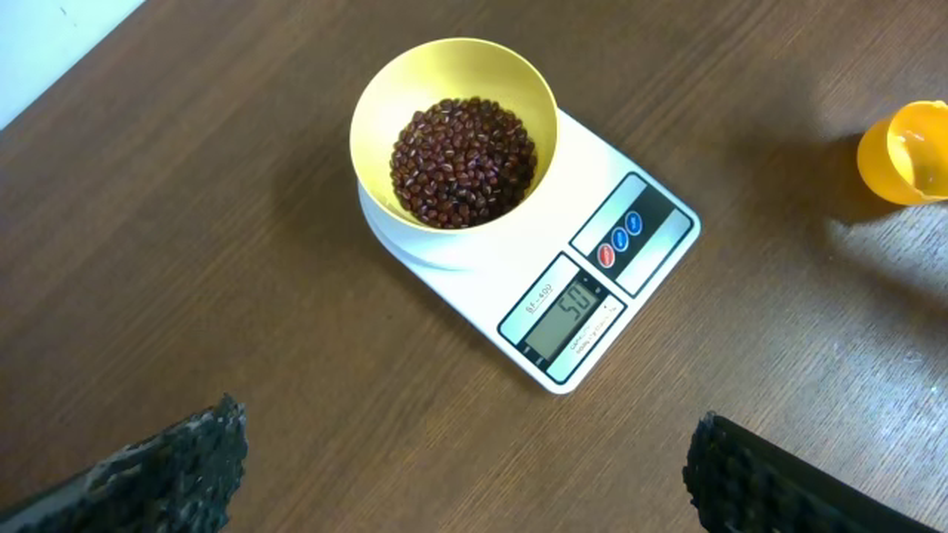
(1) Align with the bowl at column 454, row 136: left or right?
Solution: Left
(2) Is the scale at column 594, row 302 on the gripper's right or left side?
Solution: Right
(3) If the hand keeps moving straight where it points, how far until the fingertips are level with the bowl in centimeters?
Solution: 24.7 centimeters
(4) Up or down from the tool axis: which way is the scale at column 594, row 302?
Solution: Down
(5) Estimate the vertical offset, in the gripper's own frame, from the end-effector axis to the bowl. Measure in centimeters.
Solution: Up: 1.1 centimeters
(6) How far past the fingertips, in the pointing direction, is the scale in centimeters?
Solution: 19.8 centimeters
